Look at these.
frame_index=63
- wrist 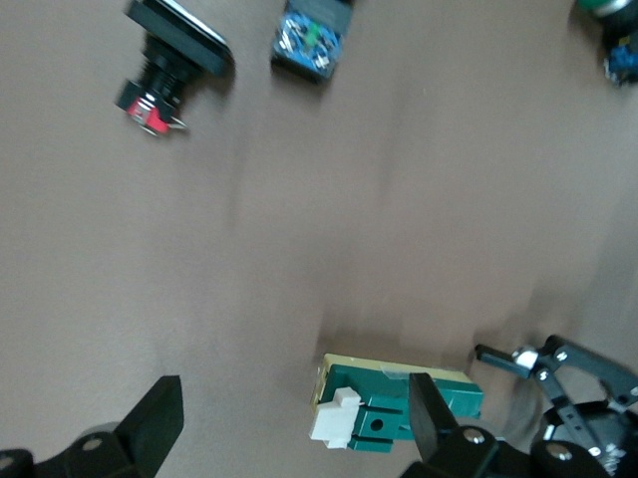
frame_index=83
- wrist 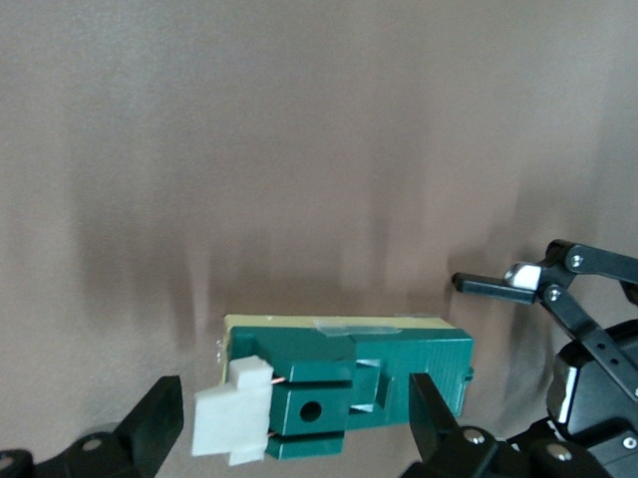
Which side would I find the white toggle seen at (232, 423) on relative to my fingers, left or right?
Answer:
left
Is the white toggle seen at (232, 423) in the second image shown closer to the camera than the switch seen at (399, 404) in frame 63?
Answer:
yes
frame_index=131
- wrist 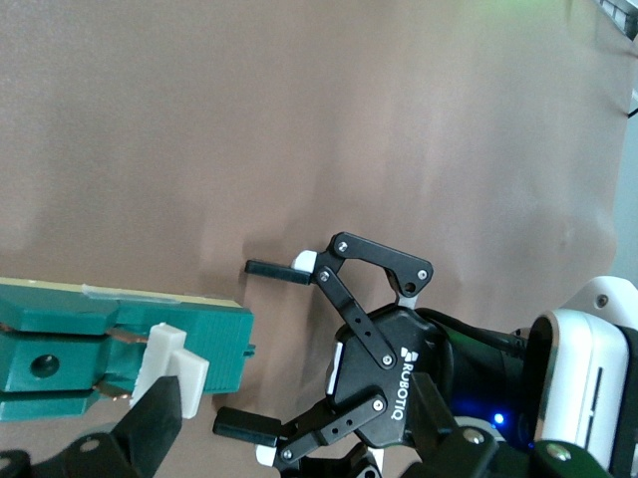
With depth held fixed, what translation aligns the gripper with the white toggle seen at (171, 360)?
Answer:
left: 4.7 centimetres, up: 1.5 centimetres
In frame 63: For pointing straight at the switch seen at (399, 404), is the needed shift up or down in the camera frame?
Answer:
down
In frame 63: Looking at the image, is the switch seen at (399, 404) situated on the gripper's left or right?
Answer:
right
